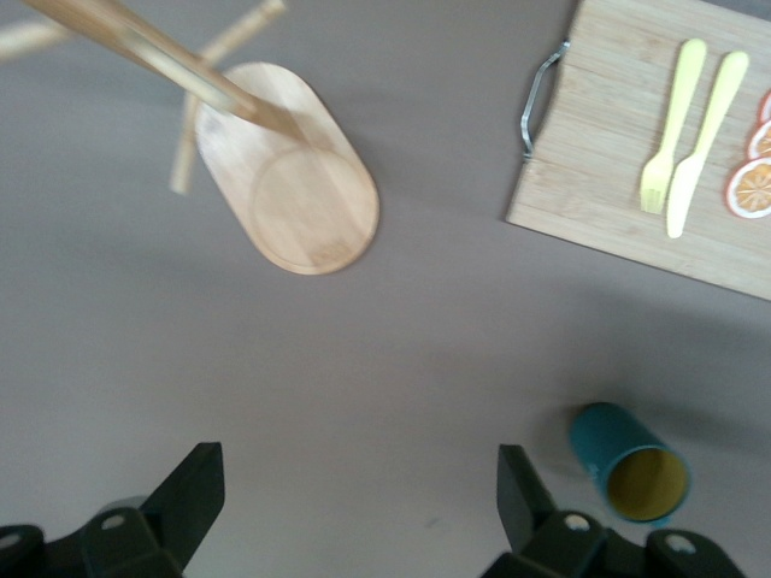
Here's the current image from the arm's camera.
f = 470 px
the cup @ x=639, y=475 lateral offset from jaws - 266mm to the right
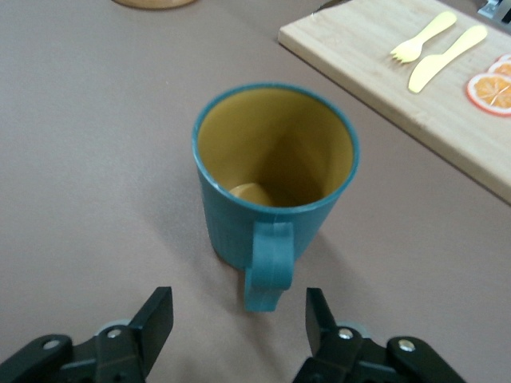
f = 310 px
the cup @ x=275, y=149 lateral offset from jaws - 22mm to the right
